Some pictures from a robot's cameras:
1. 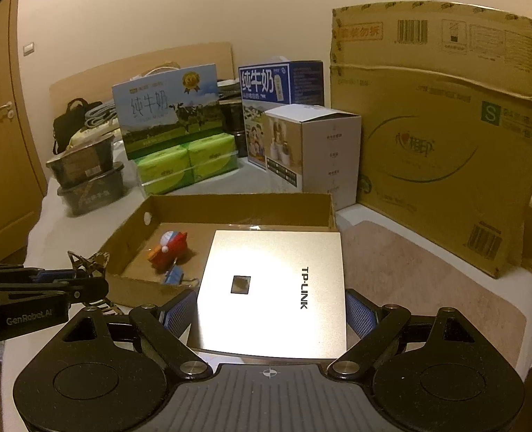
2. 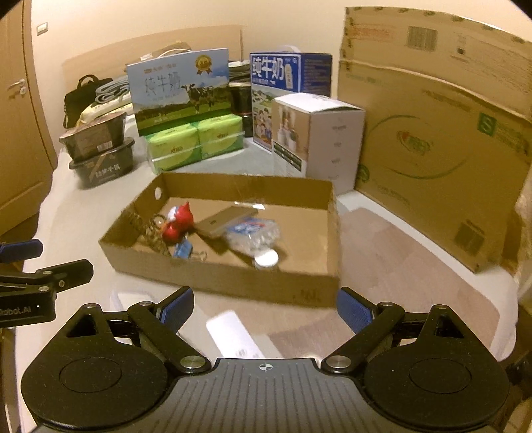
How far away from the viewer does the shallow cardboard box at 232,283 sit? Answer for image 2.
The shallow cardboard box at 232,283 has a depth from the camera of 29.4 cm.

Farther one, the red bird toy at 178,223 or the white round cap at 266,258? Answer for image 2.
Between the red bird toy at 178,223 and the white round cap at 266,258, the more distant from the lens is the red bird toy.

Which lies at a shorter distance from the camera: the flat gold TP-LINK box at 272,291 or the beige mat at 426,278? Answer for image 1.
In the comparison between the flat gold TP-LINK box at 272,291 and the beige mat at 426,278, the closer to the camera is the flat gold TP-LINK box.

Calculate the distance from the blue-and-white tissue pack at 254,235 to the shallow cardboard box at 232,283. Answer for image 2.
distance from the blue-and-white tissue pack at 254,235 to the shallow cardboard box at 232,283 is roughly 6.8 cm

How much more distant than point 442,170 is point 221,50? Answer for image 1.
From the viewpoint, point 221,50 is farther than point 442,170 by approximately 129.6 cm.

